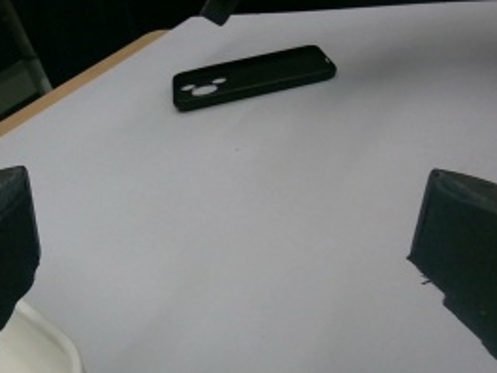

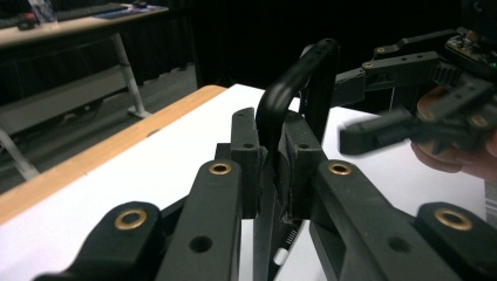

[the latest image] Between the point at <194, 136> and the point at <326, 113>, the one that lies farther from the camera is the point at <194, 136>.
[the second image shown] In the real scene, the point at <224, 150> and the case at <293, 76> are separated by 4.4 cm, point to point.
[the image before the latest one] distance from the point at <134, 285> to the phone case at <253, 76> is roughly 28.9 cm
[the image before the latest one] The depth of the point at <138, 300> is 23.0 cm.
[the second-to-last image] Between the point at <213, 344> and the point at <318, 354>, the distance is 5.1 cm.
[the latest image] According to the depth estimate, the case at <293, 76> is 10.9 cm from the camera.
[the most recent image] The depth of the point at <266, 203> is 12.0 cm.
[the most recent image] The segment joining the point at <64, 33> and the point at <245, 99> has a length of 81.9 cm.
